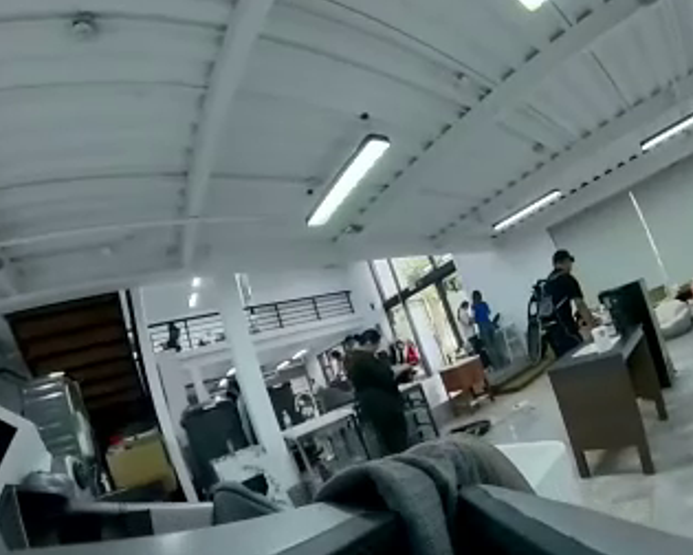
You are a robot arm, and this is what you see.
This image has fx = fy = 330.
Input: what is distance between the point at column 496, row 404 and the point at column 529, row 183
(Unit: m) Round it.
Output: 3.2 metres
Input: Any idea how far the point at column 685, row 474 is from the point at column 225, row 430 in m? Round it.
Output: 3.9 metres
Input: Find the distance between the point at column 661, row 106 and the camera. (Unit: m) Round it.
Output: 2.5 metres
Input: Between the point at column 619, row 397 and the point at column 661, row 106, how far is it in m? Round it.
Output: 3.5 metres
